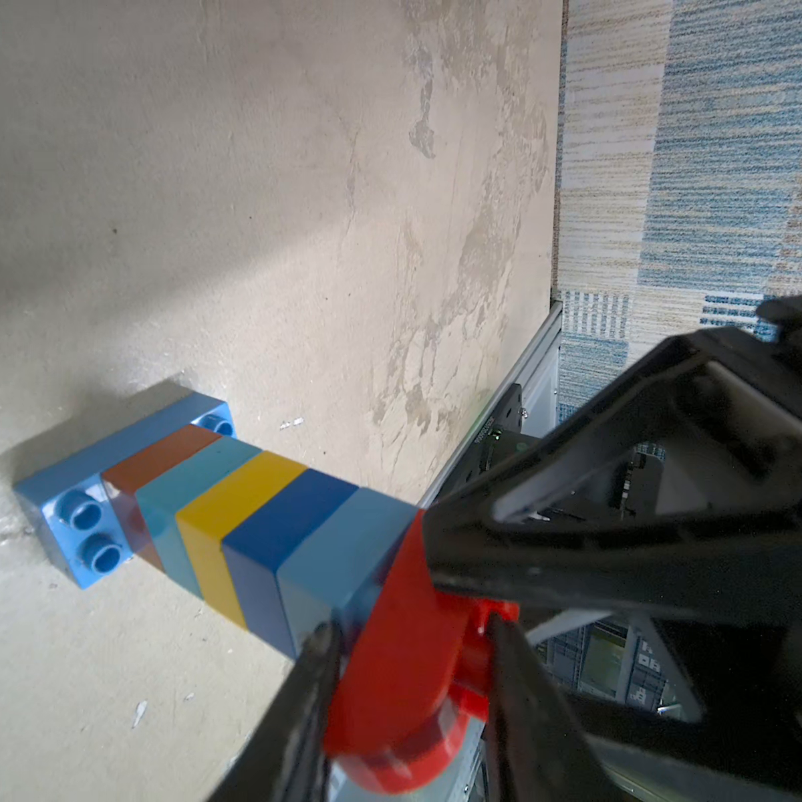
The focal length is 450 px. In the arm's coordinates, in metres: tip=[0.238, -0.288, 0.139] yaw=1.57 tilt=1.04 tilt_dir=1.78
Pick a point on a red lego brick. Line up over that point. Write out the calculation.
Red lego brick: at (395, 695)
Going straight down, the gripper lands at: (420, 643)
Error right in the image ≈ -0.014 m
Error up in the image ≈ 0.002 m
Image right, in the arm's axes = (cos(yaw), sin(yaw)) = (cos(1.57), sin(1.57)) = (0.001, 1.000)
Image up, in the arm's axes = (-sin(yaw), cos(yaw)) = (-1.000, 0.001)
Move = error right · image right + error up · image up = -0.014 · (0.001, 1.000) + 0.002 · (-1.000, 0.001) = (-0.002, -0.014) m
Target = tip + move = (0.238, -0.288) + (-0.002, -0.014) = (0.236, -0.302) m
Distance to move = √((-0.002)² + (-0.014)²) = 0.014 m
Lined up already (within 0.02 m)? 0.014 < 0.02, so yes
